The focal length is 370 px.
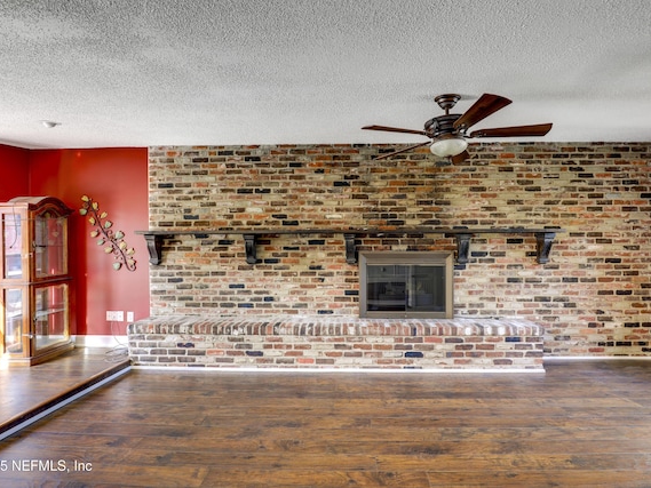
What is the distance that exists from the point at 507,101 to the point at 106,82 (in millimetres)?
2458

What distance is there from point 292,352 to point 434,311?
1.55 metres

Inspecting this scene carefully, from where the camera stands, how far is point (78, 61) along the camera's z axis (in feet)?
7.15

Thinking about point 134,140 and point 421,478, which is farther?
point 134,140

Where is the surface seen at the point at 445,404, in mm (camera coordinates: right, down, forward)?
(921, 1228, 2854)

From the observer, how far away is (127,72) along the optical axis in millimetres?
2324

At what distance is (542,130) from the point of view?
244cm

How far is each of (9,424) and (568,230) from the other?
16.6 ft

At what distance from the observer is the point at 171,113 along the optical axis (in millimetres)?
3088

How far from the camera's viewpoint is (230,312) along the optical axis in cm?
412

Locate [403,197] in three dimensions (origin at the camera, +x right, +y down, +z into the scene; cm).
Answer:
(84, -51, 404)

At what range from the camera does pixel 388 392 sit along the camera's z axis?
10.1 feet

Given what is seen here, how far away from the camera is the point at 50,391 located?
301 centimetres

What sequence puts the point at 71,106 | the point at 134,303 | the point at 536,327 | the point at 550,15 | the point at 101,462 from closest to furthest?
the point at 550,15 < the point at 101,462 < the point at 71,106 < the point at 536,327 < the point at 134,303

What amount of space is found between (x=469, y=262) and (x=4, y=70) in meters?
4.07

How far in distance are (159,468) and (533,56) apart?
3.13m

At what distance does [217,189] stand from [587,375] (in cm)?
413

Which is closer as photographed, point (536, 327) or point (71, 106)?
point (71, 106)

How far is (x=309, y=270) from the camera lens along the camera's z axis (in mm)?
4089

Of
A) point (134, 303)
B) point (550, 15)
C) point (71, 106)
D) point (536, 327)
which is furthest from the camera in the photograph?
point (134, 303)

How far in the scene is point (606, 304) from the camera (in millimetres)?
3903

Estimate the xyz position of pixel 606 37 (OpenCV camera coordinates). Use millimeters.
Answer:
(1438, -1058, 1888)

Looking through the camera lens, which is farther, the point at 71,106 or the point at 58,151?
the point at 58,151
